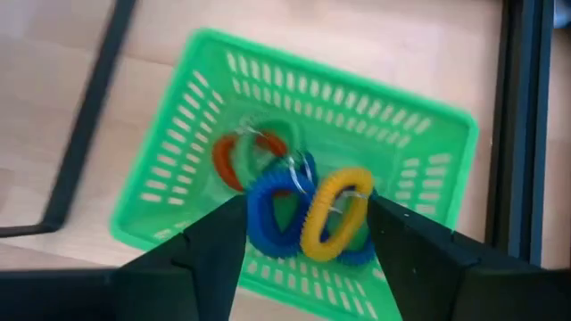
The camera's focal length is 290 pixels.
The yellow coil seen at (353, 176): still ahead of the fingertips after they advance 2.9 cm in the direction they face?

Yes.

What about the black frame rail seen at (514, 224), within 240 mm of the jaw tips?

Yes.

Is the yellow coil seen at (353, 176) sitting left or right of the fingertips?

Right, no doubt.

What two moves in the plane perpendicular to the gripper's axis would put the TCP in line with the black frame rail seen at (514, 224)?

It's 12.8 cm right and 4.2 cm down.

